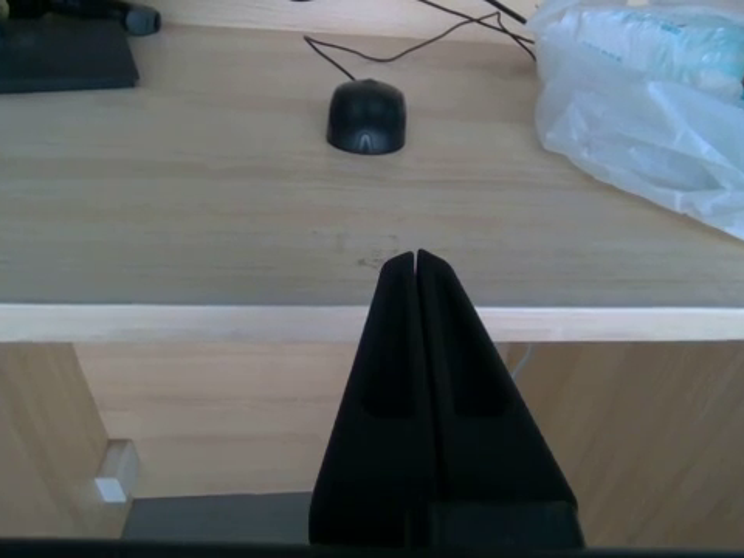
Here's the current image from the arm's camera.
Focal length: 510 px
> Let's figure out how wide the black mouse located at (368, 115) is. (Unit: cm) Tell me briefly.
It's about 5.1 cm across.
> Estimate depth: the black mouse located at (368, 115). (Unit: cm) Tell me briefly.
33.1 cm, roughly.
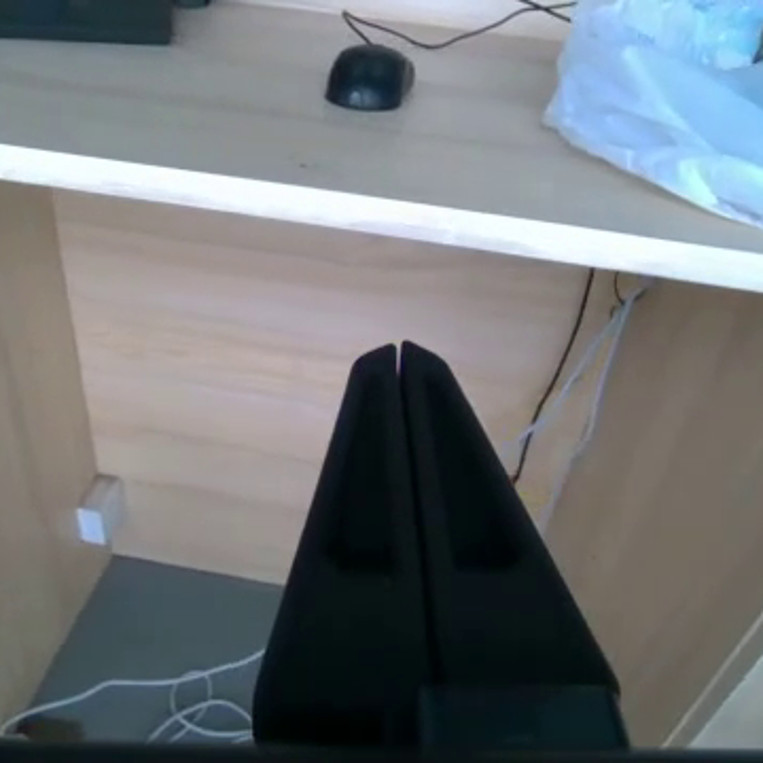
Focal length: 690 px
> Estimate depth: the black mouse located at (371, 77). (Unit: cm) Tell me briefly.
43.6 cm, roughly.
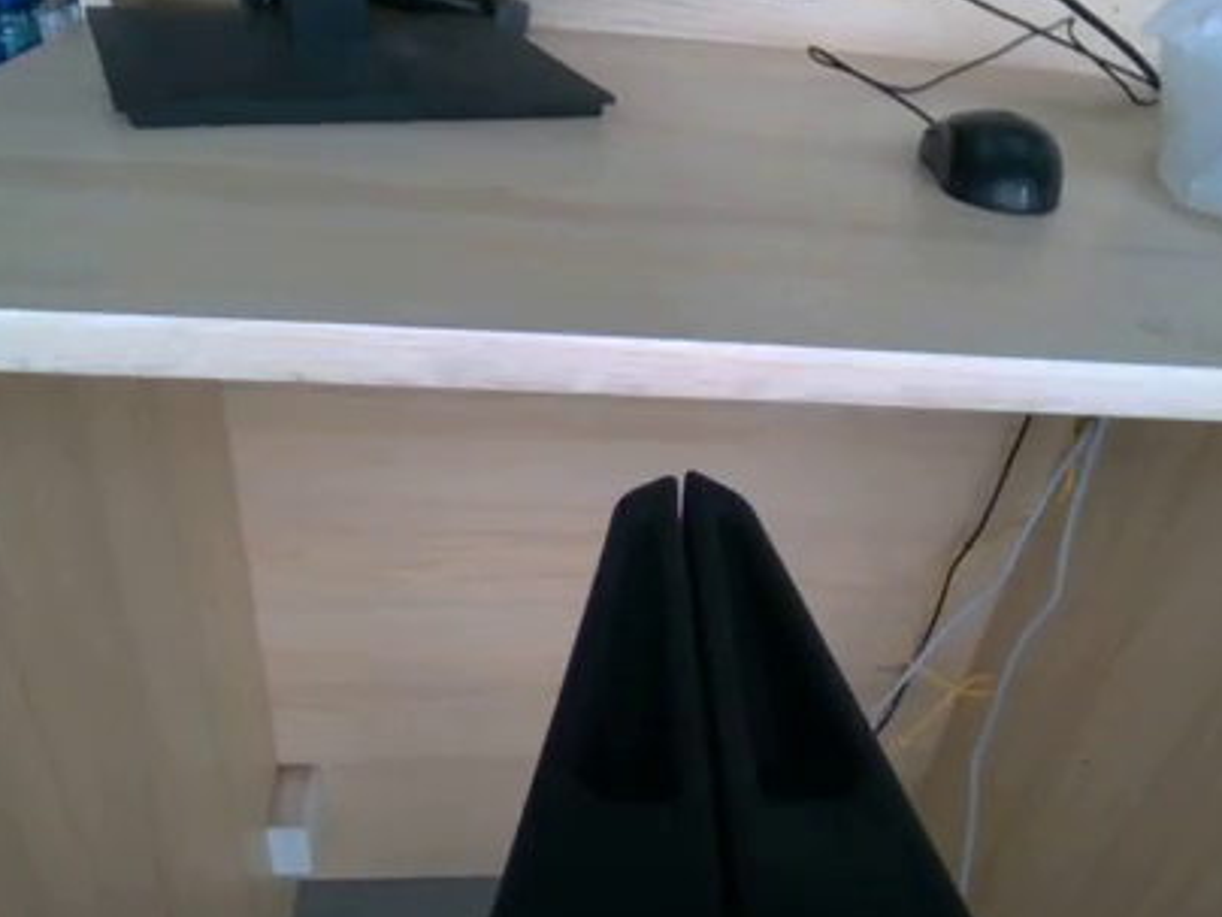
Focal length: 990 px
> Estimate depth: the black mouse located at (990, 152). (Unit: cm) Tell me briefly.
41.1 cm, roughly.
